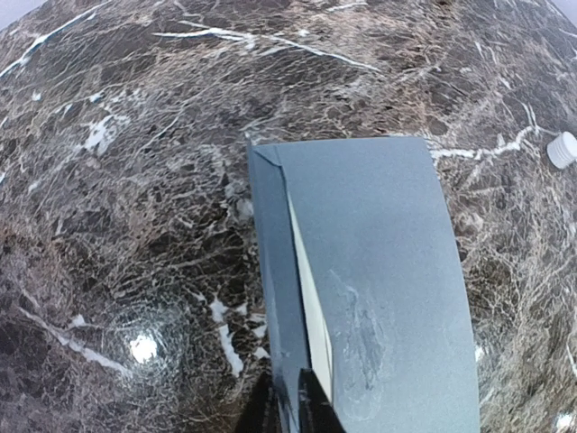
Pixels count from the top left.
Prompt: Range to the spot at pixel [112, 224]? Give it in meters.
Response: 0.152

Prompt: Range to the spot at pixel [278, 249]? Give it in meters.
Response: 0.151

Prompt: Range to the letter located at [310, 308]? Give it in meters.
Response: 0.144

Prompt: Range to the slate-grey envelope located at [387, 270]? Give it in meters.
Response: 0.152

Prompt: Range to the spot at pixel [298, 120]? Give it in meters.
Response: 0.177

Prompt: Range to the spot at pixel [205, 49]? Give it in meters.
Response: 0.192

